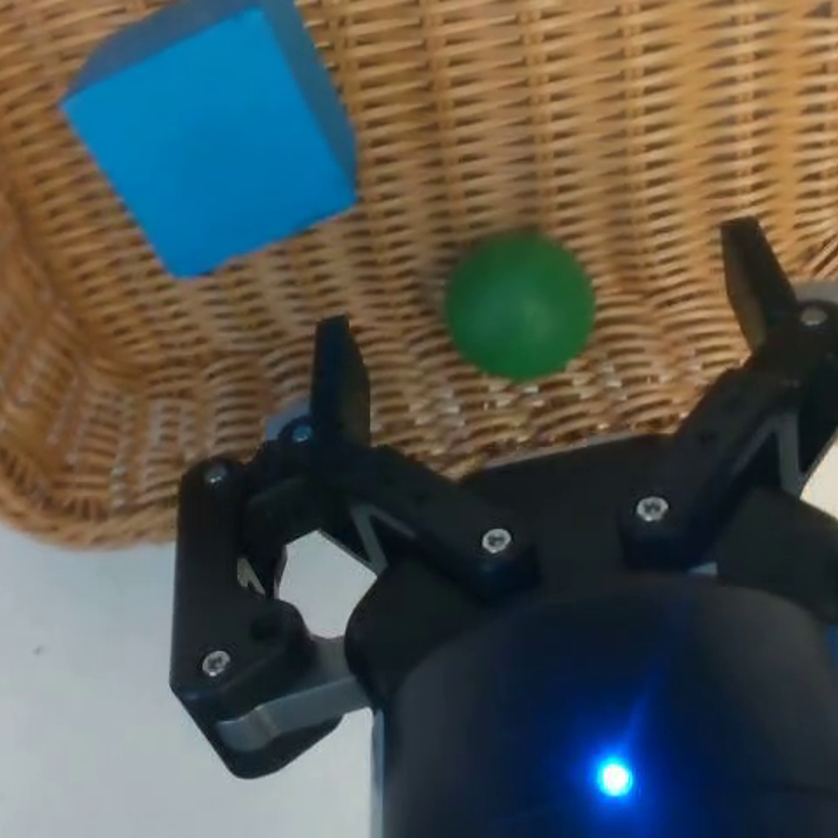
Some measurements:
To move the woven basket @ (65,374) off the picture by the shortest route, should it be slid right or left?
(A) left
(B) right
A
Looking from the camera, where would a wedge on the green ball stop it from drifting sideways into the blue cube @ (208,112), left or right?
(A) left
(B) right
A
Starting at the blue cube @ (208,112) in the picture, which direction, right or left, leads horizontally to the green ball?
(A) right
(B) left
A
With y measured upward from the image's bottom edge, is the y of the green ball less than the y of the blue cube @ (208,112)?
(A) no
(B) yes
B
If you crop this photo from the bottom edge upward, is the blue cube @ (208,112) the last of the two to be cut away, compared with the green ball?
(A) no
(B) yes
B
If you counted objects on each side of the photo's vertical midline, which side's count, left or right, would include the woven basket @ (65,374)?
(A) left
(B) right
A
